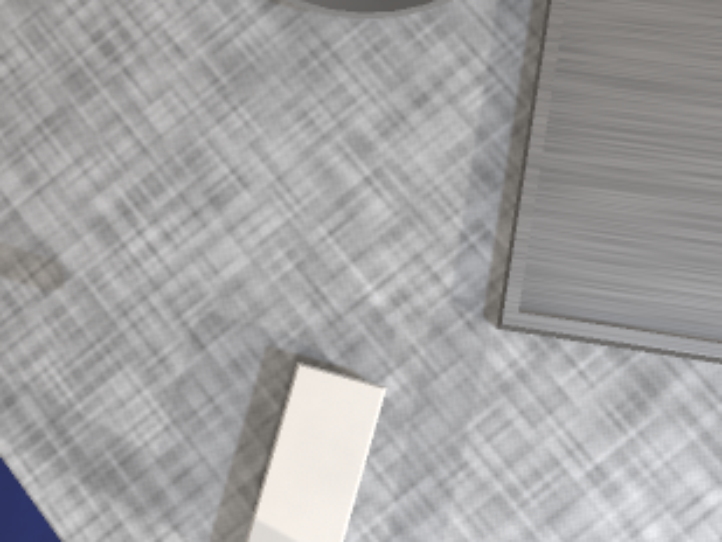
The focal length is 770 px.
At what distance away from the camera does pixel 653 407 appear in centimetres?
35.0

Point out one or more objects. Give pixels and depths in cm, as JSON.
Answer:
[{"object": "block", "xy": [311, 477], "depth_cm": 31.3}]

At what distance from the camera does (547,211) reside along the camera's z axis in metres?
0.369

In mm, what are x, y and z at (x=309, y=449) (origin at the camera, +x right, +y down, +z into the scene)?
(-22, 76, 316)

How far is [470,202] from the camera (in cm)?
37.2

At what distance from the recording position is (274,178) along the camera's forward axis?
0.374 metres

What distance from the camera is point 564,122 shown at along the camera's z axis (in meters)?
0.379

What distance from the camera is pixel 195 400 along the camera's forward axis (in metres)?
0.346

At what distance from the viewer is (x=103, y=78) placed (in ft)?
1.264

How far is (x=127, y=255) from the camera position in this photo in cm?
36.3
